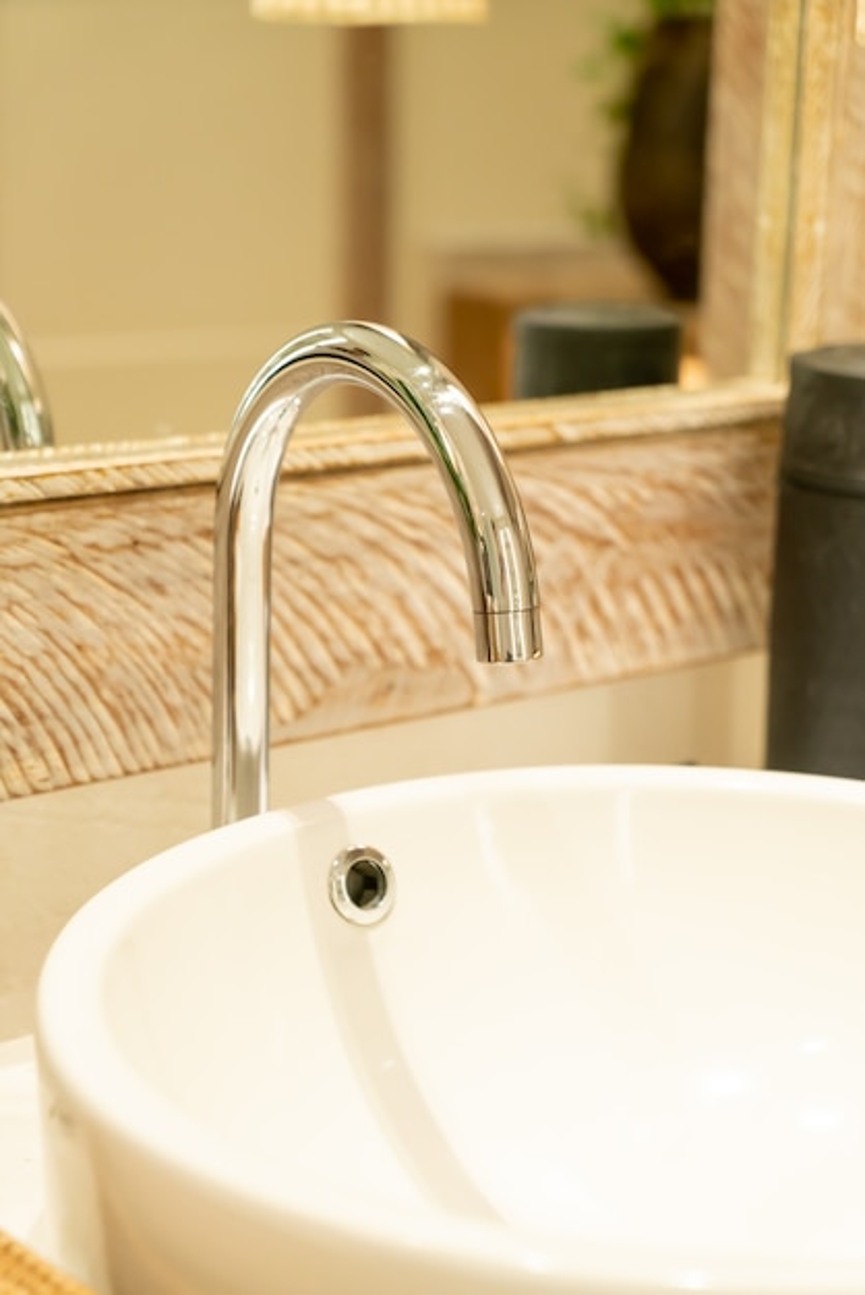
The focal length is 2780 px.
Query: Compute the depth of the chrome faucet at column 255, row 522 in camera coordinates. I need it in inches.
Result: 44.5
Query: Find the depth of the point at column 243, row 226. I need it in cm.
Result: 127.8
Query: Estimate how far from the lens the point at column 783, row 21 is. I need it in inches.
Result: 54.3
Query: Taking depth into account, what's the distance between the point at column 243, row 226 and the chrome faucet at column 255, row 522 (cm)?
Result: 20.6
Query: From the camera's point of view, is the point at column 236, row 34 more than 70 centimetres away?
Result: yes
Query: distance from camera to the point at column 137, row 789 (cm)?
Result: 123.5
